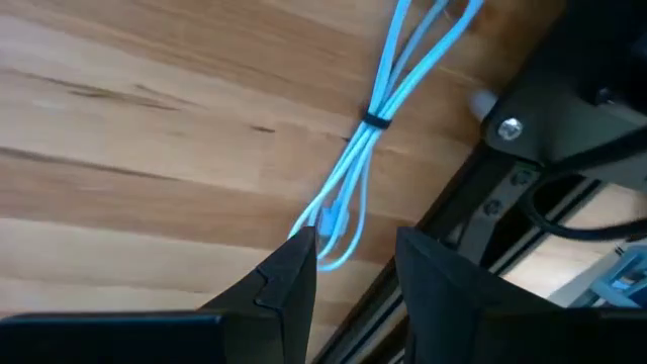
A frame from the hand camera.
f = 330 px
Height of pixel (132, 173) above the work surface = 0.0 centimeters
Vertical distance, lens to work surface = 13.3 centimeters
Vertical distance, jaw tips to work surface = 6.7 centimeters
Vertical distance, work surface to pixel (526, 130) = 2.7 centimeters
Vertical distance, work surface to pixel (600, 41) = 2.6 centimeters
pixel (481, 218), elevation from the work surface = 2.6 centimeters
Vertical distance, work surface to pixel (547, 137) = 2.8 centimeters
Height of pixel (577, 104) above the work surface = 2.9 centimeters
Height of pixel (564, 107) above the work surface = 2.8 centimeters
